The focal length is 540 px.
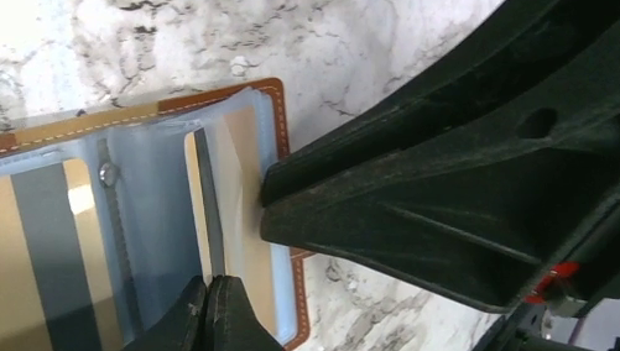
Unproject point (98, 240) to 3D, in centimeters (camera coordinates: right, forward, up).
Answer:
(-5.6, 13.6, -1.7)

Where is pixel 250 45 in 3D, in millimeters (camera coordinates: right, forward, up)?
(-20, 182, 43)

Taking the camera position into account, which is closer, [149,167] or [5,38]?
[5,38]

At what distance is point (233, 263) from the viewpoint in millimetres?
159

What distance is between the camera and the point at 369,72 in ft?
0.80

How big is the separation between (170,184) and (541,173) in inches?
4.01

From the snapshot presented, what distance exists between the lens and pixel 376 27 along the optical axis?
0.25m

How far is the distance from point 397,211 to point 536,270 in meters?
0.04

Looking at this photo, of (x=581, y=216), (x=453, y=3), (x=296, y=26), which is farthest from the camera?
(x=453, y=3)

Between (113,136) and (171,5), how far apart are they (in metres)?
0.04

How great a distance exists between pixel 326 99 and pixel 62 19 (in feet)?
0.38

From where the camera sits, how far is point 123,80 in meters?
0.14

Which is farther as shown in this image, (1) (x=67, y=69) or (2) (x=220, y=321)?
(1) (x=67, y=69)

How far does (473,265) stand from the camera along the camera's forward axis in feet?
0.57

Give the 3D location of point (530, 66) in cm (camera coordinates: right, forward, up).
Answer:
(6.0, 15.9, 3.0)

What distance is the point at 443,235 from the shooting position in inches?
6.72

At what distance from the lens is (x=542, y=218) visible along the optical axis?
16.0 centimetres

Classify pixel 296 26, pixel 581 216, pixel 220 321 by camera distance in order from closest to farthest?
pixel 220 321, pixel 581 216, pixel 296 26

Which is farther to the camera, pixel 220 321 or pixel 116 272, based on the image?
pixel 116 272

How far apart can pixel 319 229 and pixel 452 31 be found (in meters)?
0.19

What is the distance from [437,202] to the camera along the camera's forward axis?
16.1 cm

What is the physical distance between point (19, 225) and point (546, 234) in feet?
0.46

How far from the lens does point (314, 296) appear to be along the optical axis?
0.23 metres
